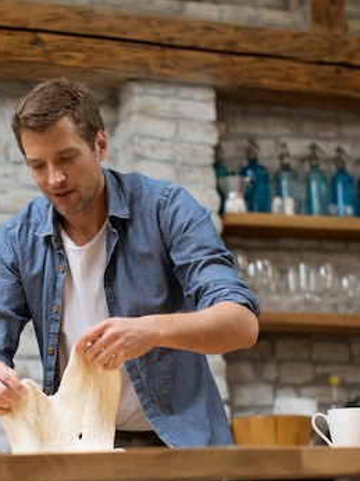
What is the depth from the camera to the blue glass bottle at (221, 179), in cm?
479.7
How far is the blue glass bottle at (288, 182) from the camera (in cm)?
489.8
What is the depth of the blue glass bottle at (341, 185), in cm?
494.9
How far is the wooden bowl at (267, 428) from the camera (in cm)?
276.0
